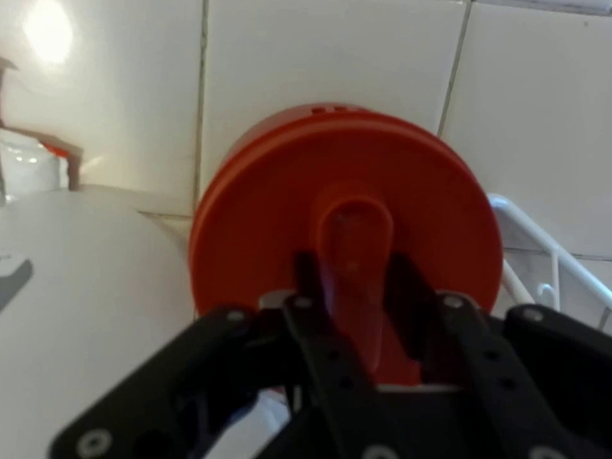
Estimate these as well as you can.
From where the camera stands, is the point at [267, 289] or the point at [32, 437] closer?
point at [32, 437]
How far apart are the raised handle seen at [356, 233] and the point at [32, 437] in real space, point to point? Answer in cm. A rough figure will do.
11
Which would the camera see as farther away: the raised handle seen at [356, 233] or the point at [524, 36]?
point at [524, 36]
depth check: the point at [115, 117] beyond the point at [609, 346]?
Yes.
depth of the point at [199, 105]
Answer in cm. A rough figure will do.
21
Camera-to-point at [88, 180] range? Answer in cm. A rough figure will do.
22
